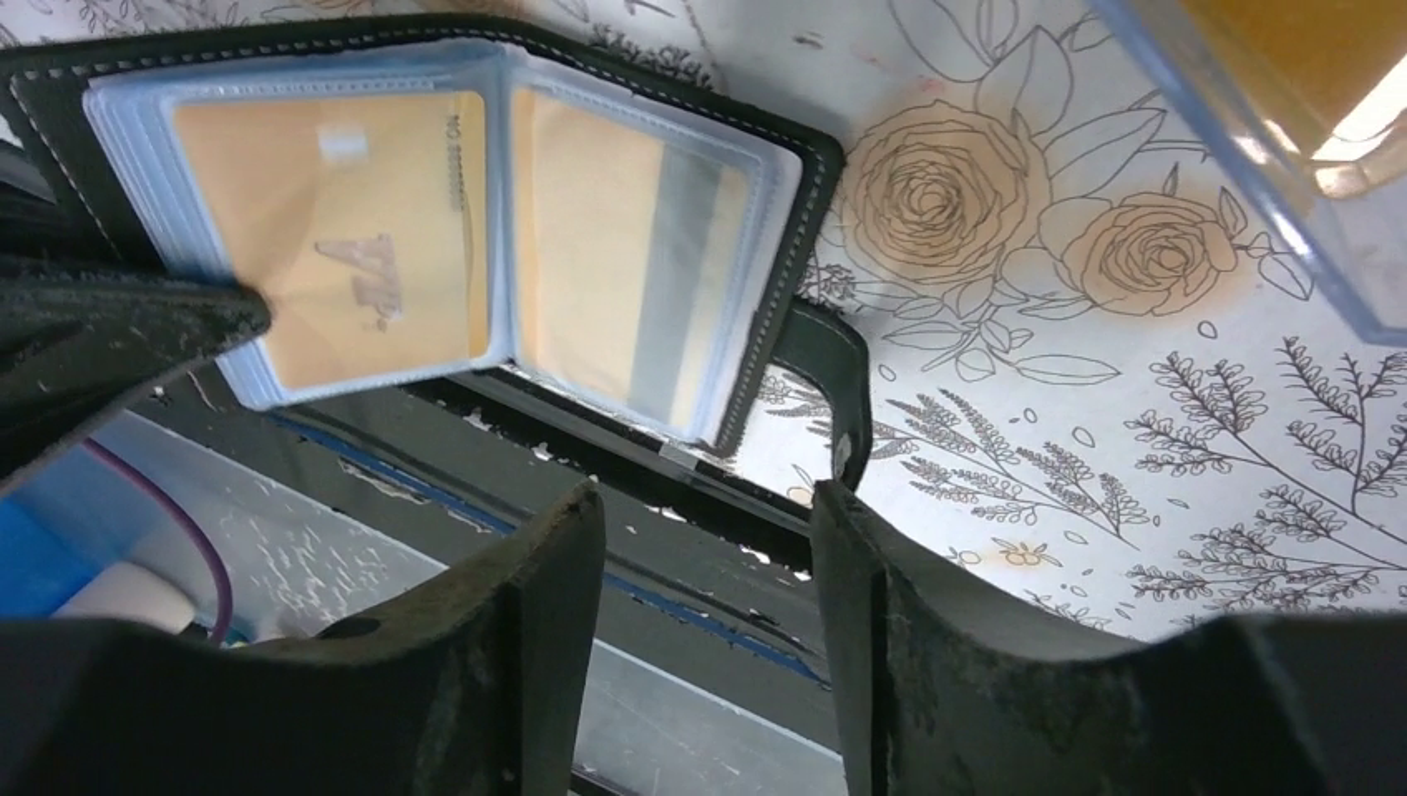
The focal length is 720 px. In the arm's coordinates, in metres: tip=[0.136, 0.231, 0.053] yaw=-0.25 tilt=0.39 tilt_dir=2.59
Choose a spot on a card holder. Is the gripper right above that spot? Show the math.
Card holder: at (657, 339)
Where the gripper would land: (773, 362)
Gap right in the image ≈ -0.031 m
Gap up in the image ≈ 0.003 m
Image right, in the arm's axes = (cos(yaw), sin(yaw)) = (cos(-0.25), sin(-0.25)) = (0.969, -0.247)
Image up, in the arm's axes = (-sin(yaw), cos(yaw)) = (0.247, 0.969)
Move = gap right × image right + gap up × image up = -0.031 × (0.969, -0.247) + 0.003 × (0.247, 0.969) = (-0.029, 0.011) m
Target = tip + move = (0.136, 0.231) + (-0.029, 0.011) = (0.107, 0.242) m
Distance to move = √((-0.029)² + 0.011²) = 0.031 m
Lined up (within 0.02 m)? 0.031 ≥ 0.02, so no
